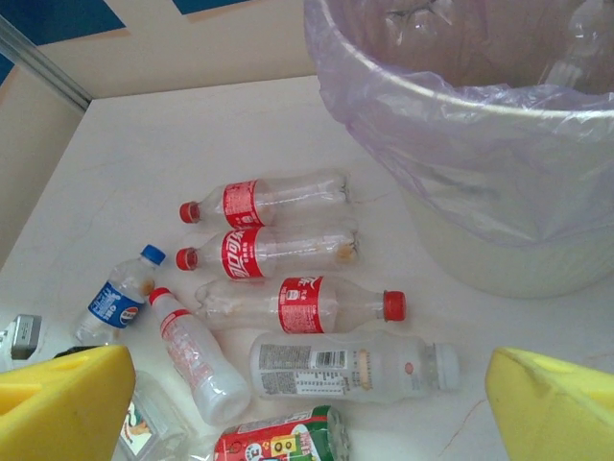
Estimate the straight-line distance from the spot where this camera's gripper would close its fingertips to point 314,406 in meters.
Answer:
0.343

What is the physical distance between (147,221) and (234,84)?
0.943ft

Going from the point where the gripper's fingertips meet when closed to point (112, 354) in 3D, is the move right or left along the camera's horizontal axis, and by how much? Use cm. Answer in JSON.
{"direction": "left", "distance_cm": 4.6}

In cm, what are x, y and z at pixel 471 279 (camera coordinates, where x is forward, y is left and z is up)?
(36.5, -16.2, -4.8)

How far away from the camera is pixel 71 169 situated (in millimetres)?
747

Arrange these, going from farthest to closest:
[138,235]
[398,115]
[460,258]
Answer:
[138,235]
[460,258]
[398,115]

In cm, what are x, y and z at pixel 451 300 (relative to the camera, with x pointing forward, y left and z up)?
(39.7, -15.4, -7.3)

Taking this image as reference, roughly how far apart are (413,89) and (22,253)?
78.7cm

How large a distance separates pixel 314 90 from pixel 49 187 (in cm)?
56.4

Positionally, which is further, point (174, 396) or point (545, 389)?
point (174, 396)

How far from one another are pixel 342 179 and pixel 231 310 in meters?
0.202

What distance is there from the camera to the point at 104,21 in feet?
2.093

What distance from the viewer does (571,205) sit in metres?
0.146

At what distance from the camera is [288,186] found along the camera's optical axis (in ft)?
1.540

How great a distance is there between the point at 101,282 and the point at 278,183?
338 mm

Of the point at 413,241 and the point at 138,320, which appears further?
the point at 138,320

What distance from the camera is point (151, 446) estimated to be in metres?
0.385

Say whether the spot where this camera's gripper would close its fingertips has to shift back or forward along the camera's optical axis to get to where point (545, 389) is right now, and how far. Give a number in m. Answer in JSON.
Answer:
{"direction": "back", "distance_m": 0.021}

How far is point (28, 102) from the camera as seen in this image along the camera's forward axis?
76.9 cm

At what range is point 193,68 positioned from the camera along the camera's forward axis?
27.14 inches

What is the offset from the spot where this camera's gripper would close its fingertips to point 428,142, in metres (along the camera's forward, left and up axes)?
(0.065, -0.051, 0.071)

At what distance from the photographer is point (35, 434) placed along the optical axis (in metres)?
0.063

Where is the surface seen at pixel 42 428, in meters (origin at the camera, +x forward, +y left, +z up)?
(0.065, 0.045, -0.034)

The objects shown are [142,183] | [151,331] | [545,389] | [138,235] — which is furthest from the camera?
[142,183]

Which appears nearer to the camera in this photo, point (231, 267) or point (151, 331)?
point (231, 267)

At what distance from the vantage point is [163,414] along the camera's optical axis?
412 mm

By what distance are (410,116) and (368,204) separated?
12.81 inches
